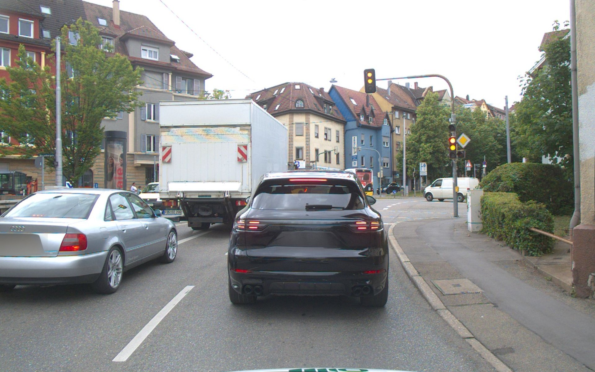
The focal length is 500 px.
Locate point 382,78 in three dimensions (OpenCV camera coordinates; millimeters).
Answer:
(3619, -4467, 22542)

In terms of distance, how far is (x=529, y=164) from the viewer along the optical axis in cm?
1616

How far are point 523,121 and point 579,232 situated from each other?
12047mm

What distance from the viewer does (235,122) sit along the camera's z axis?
520 inches

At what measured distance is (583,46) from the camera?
639 centimetres

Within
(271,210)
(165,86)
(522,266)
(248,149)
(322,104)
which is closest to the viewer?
(271,210)

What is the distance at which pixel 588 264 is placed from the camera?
6237mm

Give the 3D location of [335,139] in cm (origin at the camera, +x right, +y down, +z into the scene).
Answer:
(502, -628, 7633)

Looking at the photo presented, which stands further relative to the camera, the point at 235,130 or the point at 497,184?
the point at 497,184

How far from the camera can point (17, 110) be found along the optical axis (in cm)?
2690

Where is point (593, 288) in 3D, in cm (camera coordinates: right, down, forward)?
(359, 124, 617)

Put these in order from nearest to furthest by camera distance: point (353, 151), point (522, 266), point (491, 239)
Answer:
point (522, 266), point (491, 239), point (353, 151)

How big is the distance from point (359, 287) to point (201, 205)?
9.18 meters

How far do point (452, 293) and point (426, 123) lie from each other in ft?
196

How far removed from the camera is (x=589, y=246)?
20.4 feet

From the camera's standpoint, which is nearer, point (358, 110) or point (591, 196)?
point (591, 196)

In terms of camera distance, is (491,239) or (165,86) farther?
(165,86)

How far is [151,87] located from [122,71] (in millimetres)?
26512

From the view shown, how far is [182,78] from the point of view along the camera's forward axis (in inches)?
2234

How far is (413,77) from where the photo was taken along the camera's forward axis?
70.2 feet

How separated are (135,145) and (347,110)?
36.8 m

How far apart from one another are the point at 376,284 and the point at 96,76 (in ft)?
103

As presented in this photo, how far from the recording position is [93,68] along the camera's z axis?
27.3 metres
